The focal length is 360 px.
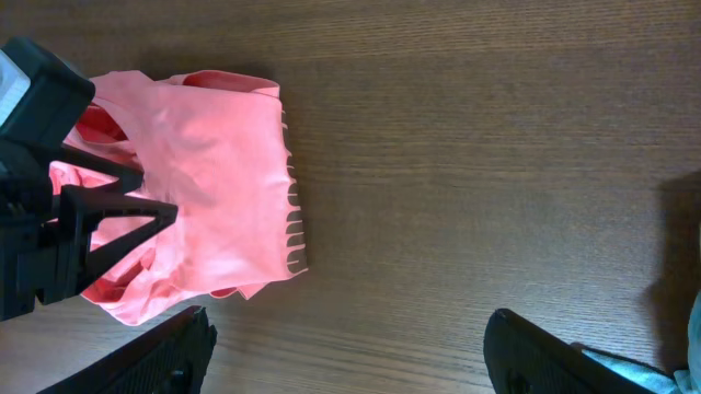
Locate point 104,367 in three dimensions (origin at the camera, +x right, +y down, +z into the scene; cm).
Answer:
(-4.2, 3.0, 6.1)

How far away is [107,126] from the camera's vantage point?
0.966ft

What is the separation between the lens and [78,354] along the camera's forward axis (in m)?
0.383

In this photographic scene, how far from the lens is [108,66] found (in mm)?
346

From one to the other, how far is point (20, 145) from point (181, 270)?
12.8 cm

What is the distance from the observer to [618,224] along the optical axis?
10.26 inches

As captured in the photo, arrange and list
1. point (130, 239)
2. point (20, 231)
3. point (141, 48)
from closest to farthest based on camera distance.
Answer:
point (20, 231) → point (130, 239) → point (141, 48)

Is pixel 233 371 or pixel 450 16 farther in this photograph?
pixel 233 371

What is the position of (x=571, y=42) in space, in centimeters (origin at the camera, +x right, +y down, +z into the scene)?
(16.4, -11.3, 25.8)

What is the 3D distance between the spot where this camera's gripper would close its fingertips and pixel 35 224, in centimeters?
17.2

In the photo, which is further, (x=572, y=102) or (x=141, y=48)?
(x=141, y=48)

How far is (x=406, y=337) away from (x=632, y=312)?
0.170 metres

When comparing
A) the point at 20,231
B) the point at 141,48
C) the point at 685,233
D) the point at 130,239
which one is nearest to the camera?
the point at 20,231

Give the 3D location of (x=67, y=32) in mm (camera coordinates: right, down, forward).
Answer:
(-281, -164, 353)

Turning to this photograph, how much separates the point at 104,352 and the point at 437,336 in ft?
1.137

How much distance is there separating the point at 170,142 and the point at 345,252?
0.164m

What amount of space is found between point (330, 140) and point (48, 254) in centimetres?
20.1

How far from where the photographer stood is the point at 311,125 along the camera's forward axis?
306mm

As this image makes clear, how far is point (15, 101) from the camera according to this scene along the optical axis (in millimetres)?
160

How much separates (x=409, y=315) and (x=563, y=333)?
119 mm

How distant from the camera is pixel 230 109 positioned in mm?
270

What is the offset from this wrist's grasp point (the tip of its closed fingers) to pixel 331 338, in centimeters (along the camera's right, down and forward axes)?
(-1.4, 9.3, 22.2)

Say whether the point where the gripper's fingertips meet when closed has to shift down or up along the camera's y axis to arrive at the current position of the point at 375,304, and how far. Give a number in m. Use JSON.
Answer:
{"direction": "down", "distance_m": 0.059}

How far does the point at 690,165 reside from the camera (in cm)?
24.8

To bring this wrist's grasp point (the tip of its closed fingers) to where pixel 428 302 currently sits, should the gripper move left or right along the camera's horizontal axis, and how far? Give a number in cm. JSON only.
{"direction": "right", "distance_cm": 6.8}

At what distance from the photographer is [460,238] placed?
0.286 metres

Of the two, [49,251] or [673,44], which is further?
[673,44]
